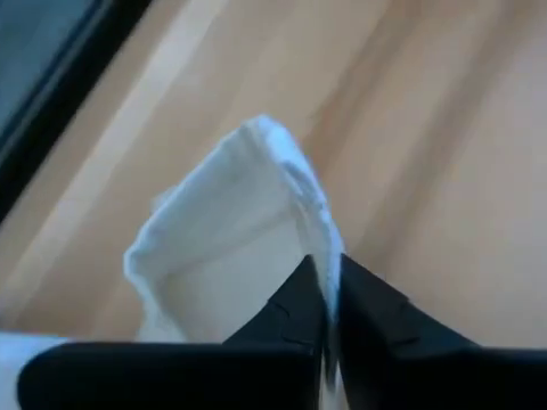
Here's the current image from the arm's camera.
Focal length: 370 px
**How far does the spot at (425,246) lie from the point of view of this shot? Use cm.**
That's 14 cm.

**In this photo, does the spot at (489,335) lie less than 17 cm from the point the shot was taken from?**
yes

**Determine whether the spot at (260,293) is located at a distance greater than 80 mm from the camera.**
yes

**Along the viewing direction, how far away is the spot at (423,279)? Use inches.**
Estimated at 5 in.

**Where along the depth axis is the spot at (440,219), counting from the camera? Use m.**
Roughly 0.14 m.

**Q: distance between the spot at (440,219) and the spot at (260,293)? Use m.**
Roughly 0.08 m.

